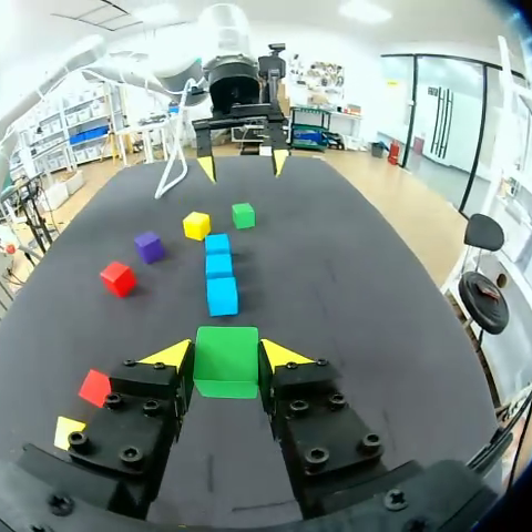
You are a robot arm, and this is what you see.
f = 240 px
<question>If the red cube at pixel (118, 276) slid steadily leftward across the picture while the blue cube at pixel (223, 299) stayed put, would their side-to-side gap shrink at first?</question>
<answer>no</answer>
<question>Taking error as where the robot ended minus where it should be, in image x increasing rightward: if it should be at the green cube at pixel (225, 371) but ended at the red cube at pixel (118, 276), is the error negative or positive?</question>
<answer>negative</answer>
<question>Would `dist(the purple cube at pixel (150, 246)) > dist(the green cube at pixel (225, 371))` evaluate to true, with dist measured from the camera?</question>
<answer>yes</answer>
